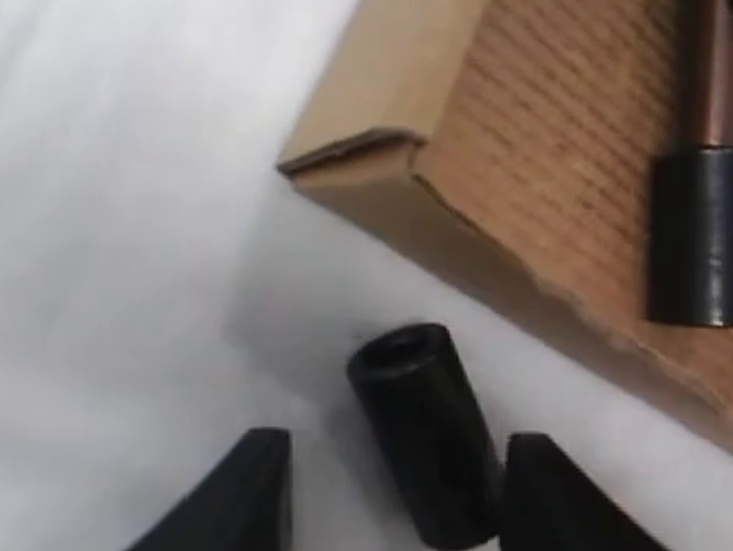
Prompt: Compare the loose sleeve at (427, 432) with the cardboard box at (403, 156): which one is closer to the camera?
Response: the cardboard box

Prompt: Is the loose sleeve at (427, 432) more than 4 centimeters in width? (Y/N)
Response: N

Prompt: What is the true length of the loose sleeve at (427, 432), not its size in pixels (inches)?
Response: about 1.4 inches

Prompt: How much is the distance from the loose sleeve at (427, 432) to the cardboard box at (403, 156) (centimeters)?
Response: about 4.5 centimeters

